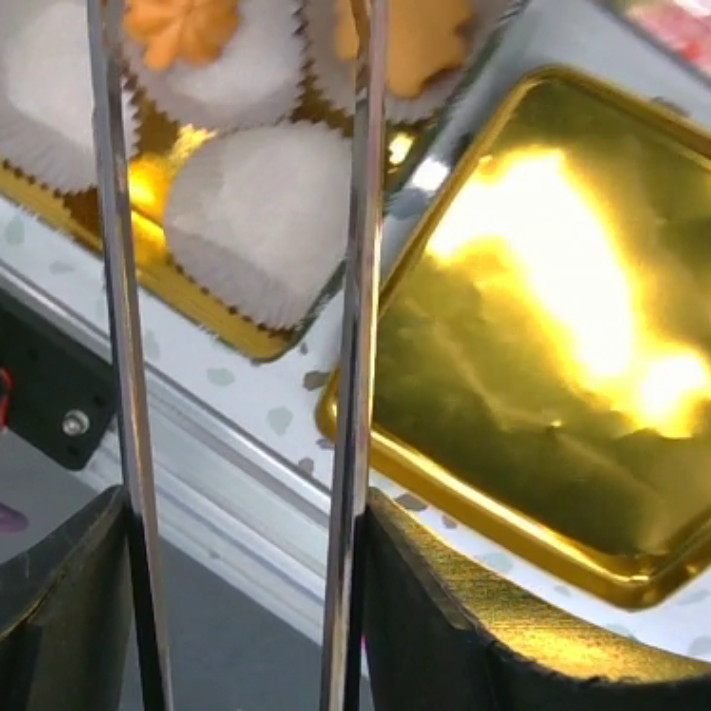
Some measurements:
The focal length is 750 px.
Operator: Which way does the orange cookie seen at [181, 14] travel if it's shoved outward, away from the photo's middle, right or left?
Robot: Left.
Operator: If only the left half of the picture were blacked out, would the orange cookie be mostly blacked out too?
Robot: Yes.
